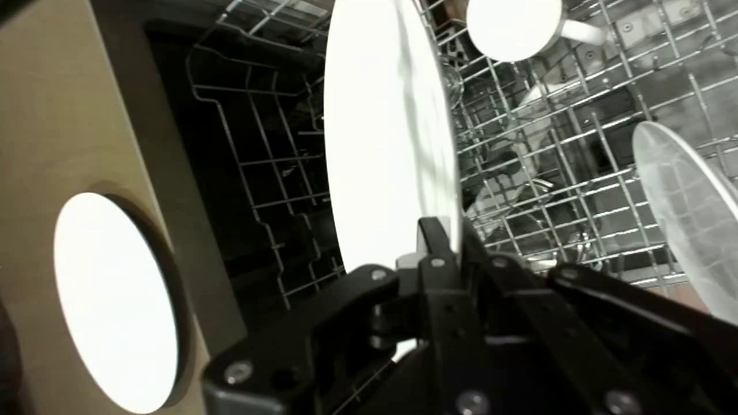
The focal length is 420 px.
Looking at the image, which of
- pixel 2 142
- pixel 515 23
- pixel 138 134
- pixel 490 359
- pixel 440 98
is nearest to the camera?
pixel 490 359

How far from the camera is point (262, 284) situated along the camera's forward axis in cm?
49.6

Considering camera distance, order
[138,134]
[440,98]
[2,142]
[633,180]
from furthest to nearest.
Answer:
[2,142]
[633,180]
[138,134]
[440,98]

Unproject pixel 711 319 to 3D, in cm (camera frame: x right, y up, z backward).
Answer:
(8.1, -2.7, -10.1)

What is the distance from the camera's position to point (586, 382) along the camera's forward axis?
0.074 metres

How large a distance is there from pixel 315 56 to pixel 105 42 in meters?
0.308

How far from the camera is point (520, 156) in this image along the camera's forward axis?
46.1cm

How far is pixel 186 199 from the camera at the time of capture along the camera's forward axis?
355 millimetres

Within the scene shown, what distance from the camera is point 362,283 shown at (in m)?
0.116

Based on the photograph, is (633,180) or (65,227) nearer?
(65,227)

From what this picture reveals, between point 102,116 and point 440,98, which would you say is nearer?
point 440,98

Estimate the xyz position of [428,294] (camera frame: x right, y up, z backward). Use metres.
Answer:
(0.014, -0.022, -0.106)

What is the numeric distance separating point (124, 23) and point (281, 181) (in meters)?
0.263

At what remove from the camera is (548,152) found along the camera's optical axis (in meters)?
0.481

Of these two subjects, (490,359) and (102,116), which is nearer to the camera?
(490,359)

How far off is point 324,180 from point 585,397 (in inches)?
23.03

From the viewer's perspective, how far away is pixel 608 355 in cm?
8.1

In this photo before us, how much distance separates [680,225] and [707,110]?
4.13 inches

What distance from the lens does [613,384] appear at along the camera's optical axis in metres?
0.073

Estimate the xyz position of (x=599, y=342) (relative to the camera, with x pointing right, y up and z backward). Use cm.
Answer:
(4.7, -2.8, -8.7)

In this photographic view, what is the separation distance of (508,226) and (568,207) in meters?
0.068

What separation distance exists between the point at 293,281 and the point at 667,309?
46.5 cm

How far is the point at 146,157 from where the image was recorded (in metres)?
0.337
